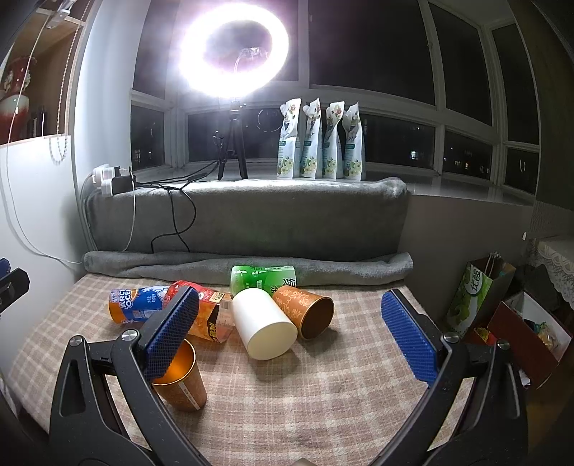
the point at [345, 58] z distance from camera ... 975 mm
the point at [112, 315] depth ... 267 mm
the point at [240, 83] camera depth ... 440 mm
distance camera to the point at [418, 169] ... 1197 mm
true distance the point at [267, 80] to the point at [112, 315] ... 588 mm
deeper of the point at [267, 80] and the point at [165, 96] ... The point at [165, 96]
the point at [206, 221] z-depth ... 451 mm
